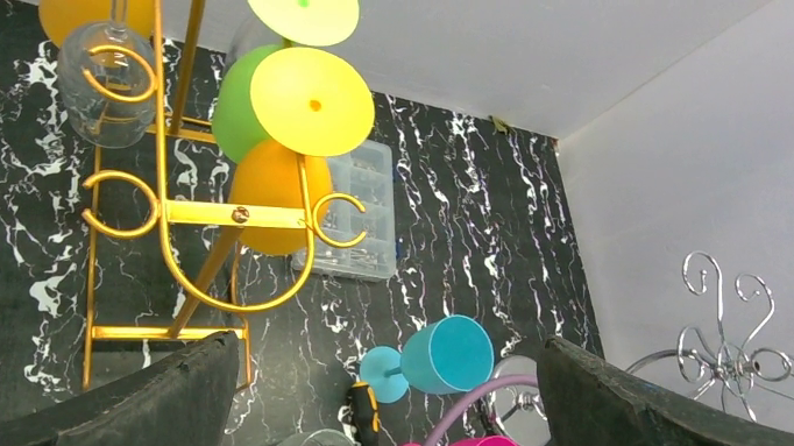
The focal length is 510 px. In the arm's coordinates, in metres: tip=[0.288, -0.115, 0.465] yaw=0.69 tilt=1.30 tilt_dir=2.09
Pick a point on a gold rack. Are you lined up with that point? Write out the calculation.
Gold rack: pixel (233, 216)
Spot straight below the gripper: (158, 438)
Offset right in the image ≈ -0.024 m (measured in the arm's xy plane; from this camera angle, the point appears right of the landing spot)
Offset up in the image ≈ 0.092 m
Image right, in the arm's axes = (cos(yaw), sin(yaw)) = (cos(0.69), sin(0.69)) = (0.771, 0.637)
Image up, in the arm's axes = (-sin(yaw), cos(yaw)) = (-0.637, 0.771)
Move = offset right * image right + offset up * image up = -0.024 * (0.771, 0.637) + 0.092 * (-0.637, 0.771) = (-0.077, 0.056) m
Goal = tip + move = (0.288, -0.115) + (-0.077, 0.056) = (0.211, -0.059) m
Distance to move = sqrt((-0.077)^2 + 0.056^2) = 0.095 m
Lined up (within 0.02 m)? 0.095 >= 0.02, so no
